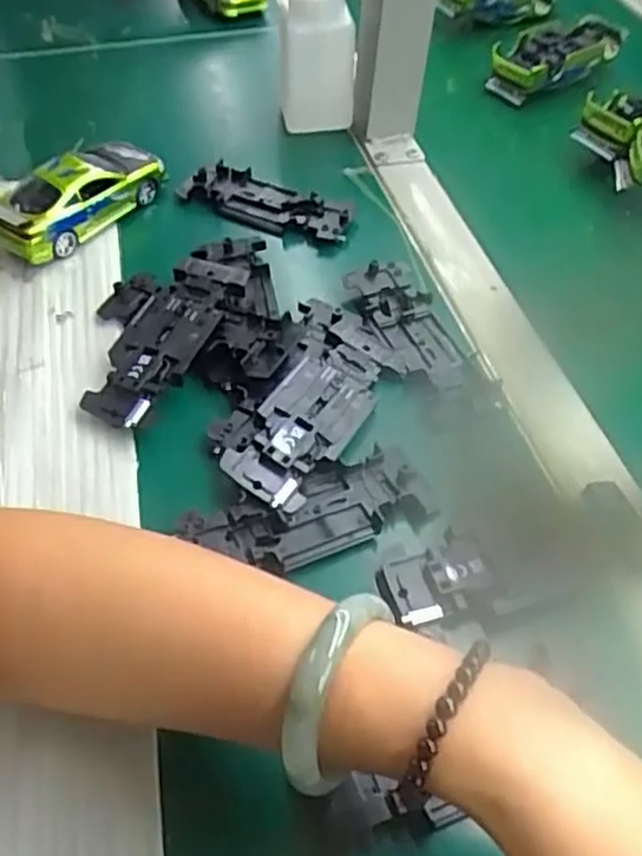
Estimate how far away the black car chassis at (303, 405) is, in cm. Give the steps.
Edges: (358, 316), (245, 491)
True span ≈ 11.3 cm
Span in pixels = √((358 - 245)² + (491 - 316)²) = 208 px
Focal length ≈ 750 px
Distance = focal length × true span / span in pixels = 750 × 11.3 / 208 = 40.7 cm
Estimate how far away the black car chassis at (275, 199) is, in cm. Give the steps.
Edges: (189, 177), (348, 234)
True span ≈ 11.8 cm
Span in pixels = √((348 - 189)² + (234 - 177)²) = 169 px
Distance = focal length × true span / span in pixels = 750 × 11.8 / 169 = 52.4 cm
